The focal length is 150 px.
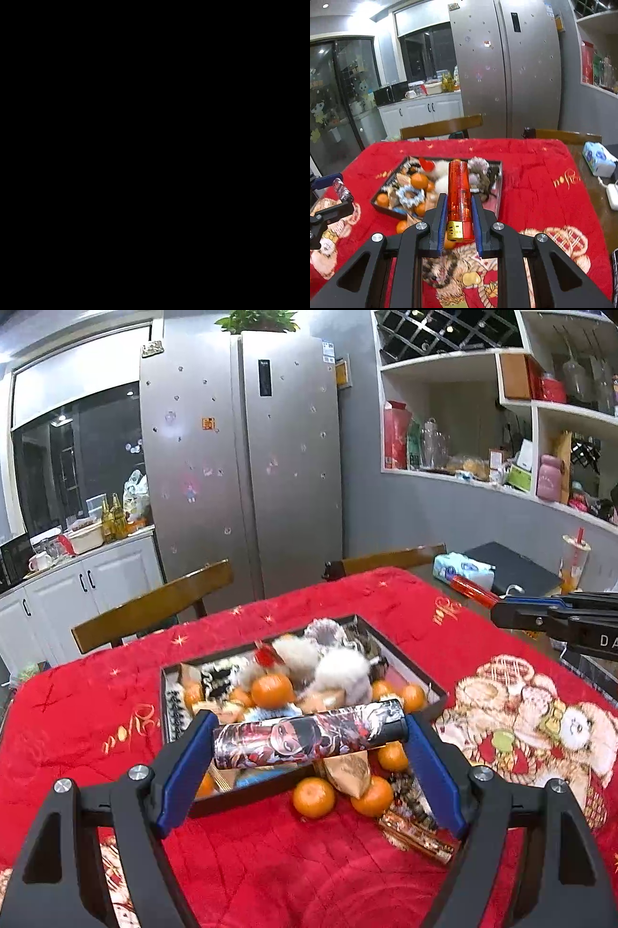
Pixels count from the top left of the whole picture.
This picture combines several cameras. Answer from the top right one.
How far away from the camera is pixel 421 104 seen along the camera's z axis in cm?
174.1

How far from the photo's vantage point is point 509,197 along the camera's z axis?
0.329m

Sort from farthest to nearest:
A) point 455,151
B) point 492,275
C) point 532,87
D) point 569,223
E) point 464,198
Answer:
point 532,87, point 455,151, point 569,223, point 492,275, point 464,198

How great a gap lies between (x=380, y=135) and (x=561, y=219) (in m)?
2.537

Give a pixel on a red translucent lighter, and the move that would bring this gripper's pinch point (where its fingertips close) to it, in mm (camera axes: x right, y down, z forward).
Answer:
(458,187), offset (-1, -13, -2)

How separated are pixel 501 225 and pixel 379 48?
274.7 cm

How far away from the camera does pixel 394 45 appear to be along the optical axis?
5.269ft

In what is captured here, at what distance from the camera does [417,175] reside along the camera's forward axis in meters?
0.317

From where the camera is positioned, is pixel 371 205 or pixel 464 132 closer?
pixel 371 205

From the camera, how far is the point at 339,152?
1.347 metres

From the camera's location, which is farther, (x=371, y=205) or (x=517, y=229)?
(x=371, y=205)

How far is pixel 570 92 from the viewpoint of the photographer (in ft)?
2.940

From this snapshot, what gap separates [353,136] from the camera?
1580 millimetres

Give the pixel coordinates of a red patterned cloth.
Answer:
(530, 190)

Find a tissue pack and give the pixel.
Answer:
(598,161)

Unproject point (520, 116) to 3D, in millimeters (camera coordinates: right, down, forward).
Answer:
(502, -331, 1195)

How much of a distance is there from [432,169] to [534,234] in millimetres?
274

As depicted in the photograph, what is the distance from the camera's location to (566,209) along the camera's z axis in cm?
26.2

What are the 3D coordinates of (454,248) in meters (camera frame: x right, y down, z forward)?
(-0.018, 0.182, 0.238)

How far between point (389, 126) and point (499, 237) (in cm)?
228.8

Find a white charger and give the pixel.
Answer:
(615, 196)
